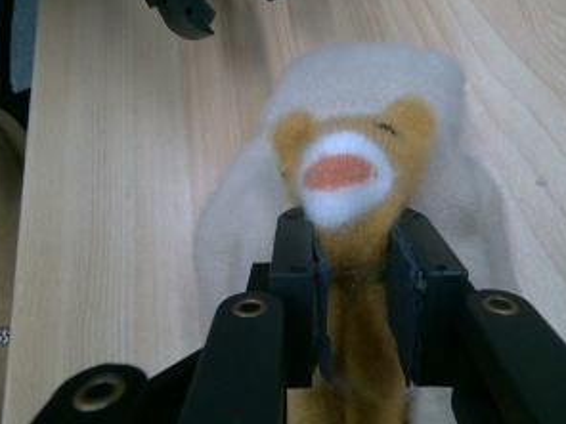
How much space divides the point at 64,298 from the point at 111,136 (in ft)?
0.26

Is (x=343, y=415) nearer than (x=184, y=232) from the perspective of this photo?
Yes

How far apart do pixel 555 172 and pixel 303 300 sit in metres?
0.15

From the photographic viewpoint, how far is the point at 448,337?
7.2 centimetres

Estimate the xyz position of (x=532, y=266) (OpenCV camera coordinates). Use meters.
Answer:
(0.098, 0.021, 0.156)

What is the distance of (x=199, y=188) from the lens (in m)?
0.19

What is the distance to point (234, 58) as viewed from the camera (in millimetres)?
216

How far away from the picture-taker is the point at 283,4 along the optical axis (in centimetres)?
22.4

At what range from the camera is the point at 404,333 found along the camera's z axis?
79 millimetres

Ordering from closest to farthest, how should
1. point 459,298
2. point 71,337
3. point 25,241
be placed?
point 459,298, point 71,337, point 25,241

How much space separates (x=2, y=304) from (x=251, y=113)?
152 mm

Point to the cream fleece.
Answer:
(454, 201)

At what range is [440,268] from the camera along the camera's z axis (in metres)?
0.07

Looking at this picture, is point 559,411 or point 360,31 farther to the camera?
point 360,31

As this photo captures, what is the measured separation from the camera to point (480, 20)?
0.20 metres

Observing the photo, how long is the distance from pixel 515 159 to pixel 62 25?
0.814ft

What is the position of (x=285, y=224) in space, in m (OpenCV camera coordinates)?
(0.001, 0.003, 0.095)

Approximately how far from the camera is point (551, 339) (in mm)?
58
